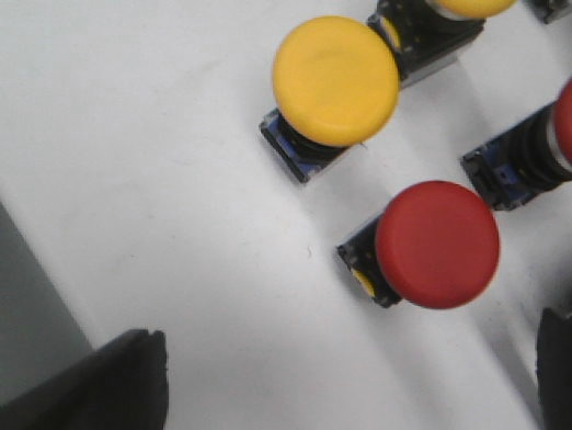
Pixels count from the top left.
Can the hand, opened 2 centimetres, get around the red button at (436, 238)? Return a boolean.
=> false
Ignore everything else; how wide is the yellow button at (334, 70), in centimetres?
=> 3.7
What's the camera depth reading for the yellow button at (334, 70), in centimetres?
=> 15.6
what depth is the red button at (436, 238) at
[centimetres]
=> 16.0
